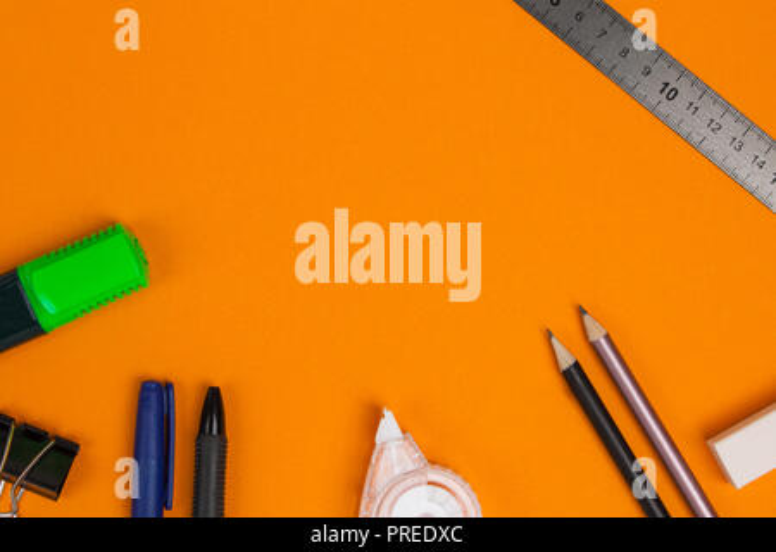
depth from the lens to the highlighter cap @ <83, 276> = 41.0 cm.
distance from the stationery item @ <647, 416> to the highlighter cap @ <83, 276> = 20.1 cm.
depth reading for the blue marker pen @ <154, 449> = 41.9 cm.
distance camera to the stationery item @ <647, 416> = 42.4 cm.
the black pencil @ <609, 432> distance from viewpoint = 42.3 cm.
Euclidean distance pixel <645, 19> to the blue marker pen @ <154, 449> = 23.0 cm.
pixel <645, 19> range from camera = 43.2 cm.
